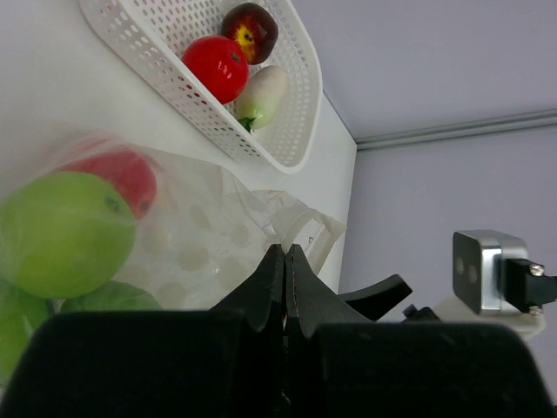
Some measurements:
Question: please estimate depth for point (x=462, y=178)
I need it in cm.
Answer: 78.0 cm

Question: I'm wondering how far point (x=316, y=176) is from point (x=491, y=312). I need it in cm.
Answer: 56.3 cm

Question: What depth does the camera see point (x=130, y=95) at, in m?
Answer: 0.362 m

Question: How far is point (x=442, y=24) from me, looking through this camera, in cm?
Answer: 58.3 cm

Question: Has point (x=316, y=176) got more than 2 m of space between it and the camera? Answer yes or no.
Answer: No

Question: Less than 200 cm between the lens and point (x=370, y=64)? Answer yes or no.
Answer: Yes

